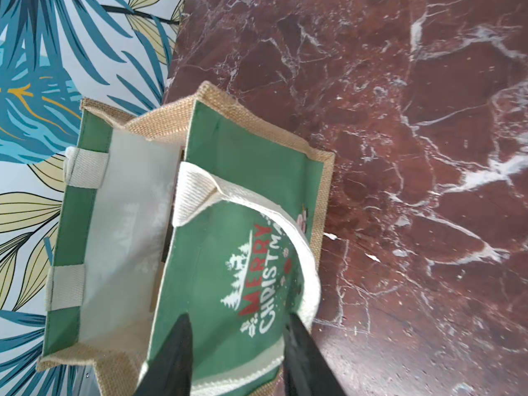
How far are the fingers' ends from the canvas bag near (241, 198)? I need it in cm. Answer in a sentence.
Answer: The separation between the fingertips and the canvas bag measures 9.9 centimeters.
